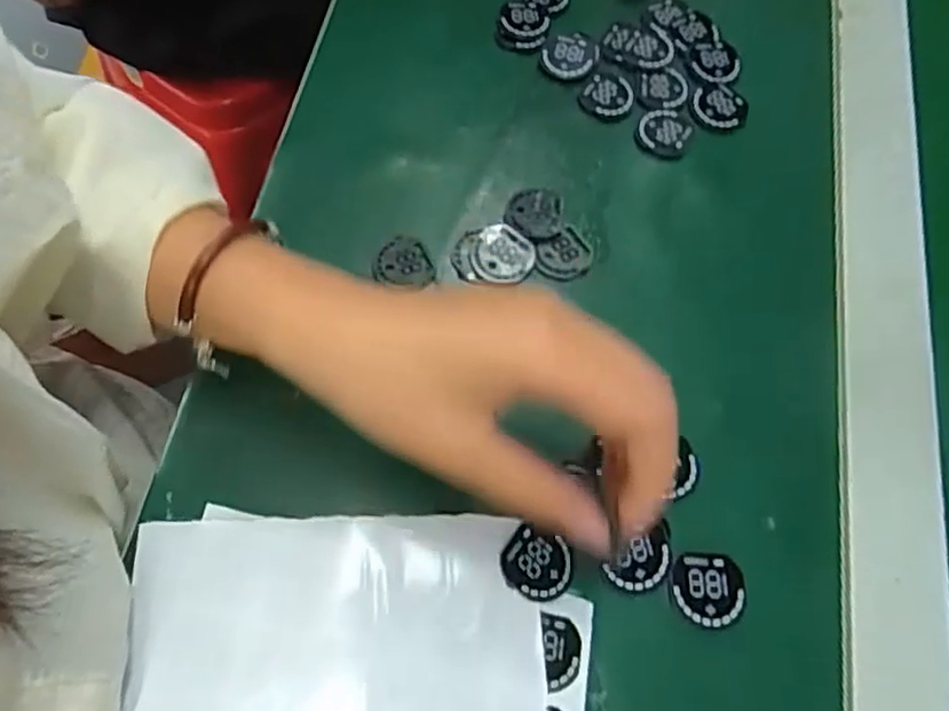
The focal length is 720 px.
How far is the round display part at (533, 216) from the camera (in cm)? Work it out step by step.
Edges: (503, 216), (563, 216)
Physical size ≈ 3.1 cm
Apparent size = 563 - 503 = 60 px
Depth = focal length × physical size / apparent size = 720 × 3.1 / 60 = 37.2 cm
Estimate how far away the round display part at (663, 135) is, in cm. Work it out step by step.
Edges: (634, 132), (692, 132)
Physical size ≈ 3.2 cm
Apparent size = 692 - 634 = 58 px
Depth = focal length × physical size / apparent size = 720 × 3.2 / 58 = 39.7 cm
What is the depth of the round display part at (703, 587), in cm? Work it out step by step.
Edges: (707, 553), (707, 630)
Physical size ≈ 3.2 cm
Apparent size = 630 - 553 = 77 px
Depth = focal length × physical size / apparent size = 720 × 3.2 / 77 = 29.9 cm
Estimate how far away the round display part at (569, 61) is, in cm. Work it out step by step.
Edges: (538, 59), (599, 59)
Physical size ≈ 3.5 cm
Apparent size = 599 - 538 = 61 px
Depth = focal length × physical size / apparent size = 720 × 3.5 / 61 = 41.3 cm
